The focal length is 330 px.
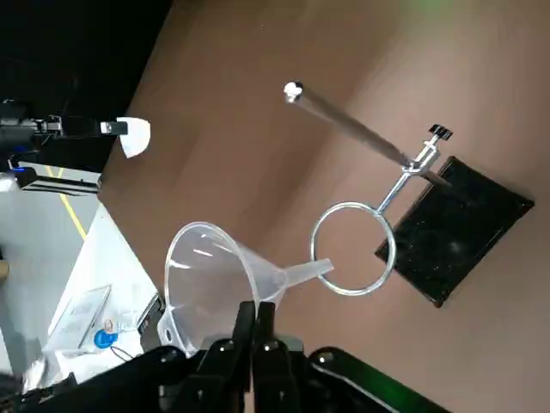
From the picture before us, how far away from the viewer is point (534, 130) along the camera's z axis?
481 mm

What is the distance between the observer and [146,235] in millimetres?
1043

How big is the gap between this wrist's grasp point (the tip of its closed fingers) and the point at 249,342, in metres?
0.035

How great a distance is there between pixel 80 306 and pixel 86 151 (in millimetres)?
561

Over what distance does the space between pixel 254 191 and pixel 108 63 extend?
69.1 cm

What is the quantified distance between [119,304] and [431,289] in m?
0.977

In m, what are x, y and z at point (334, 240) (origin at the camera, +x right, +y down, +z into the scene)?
(0.115, 0.058, 0.659)

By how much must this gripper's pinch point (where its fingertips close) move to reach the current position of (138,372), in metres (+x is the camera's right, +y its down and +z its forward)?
(-0.031, -0.004, -0.061)

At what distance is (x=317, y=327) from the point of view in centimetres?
66.6

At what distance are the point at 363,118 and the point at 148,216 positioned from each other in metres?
0.727

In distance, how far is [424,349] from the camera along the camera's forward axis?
0.546m

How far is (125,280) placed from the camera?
109.8 cm

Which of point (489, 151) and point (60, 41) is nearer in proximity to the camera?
point (489, 151)

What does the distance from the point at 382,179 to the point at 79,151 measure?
1059 millimetres

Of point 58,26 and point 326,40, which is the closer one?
point 326,40

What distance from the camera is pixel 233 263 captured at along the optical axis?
242mm

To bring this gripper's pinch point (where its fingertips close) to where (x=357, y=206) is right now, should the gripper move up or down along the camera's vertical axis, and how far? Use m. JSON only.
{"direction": "up", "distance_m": 0.055}

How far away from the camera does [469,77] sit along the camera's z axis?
0.538 metres

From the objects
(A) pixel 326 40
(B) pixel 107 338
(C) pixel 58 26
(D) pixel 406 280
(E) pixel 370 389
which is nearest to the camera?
(E) pixel 370 389

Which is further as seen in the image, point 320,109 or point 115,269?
point 115,269

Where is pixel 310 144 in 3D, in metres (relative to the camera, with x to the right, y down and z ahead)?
(0.072, -0.140, 0.709)

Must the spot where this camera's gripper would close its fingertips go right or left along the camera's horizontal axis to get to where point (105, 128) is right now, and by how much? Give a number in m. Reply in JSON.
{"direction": "left", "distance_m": 0.265}

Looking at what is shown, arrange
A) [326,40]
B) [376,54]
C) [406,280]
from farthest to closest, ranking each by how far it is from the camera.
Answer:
[326,40]
[376,54]
[406,280]

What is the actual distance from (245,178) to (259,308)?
68.6 cm

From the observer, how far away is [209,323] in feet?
0.760

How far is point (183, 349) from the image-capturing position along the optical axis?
21.5 centimetres

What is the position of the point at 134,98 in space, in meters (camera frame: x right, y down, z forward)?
(-0.494, -0.392, 1.154)
